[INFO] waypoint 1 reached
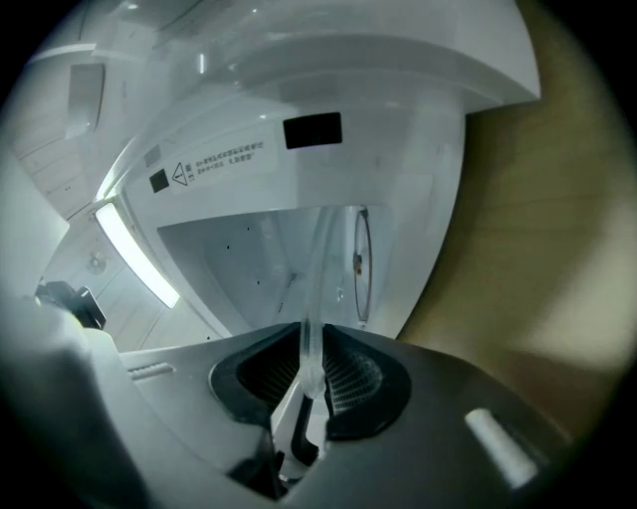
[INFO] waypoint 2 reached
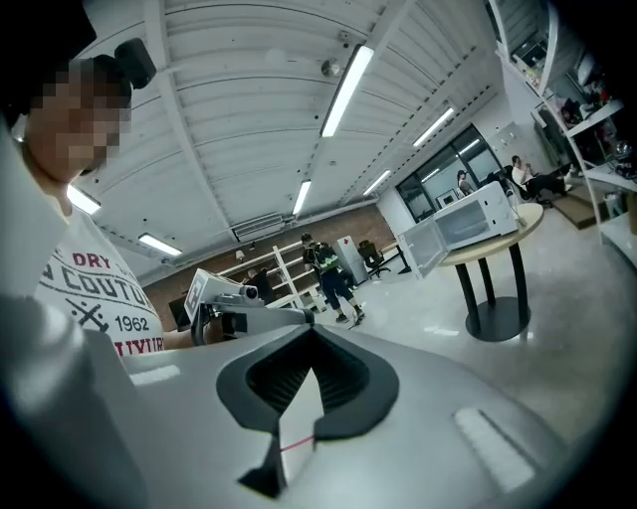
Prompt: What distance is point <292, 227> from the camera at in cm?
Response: 477.5 cm

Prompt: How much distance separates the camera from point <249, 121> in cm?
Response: 147.2 cm

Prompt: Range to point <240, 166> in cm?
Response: 214.1 cm

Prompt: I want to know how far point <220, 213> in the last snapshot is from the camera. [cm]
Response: 267.3 cm

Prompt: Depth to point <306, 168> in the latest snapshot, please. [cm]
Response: 297.0 cm

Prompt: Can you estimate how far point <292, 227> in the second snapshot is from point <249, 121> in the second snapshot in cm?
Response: 341.5 cm

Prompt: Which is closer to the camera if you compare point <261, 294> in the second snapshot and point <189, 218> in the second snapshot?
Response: point <189, 218> in the second snapshot

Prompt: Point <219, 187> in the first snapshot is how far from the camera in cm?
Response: 6.8 cm

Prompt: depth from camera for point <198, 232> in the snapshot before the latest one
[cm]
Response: 15.7 cm

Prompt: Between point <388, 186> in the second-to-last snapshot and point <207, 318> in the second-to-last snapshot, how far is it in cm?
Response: 27.4 cm

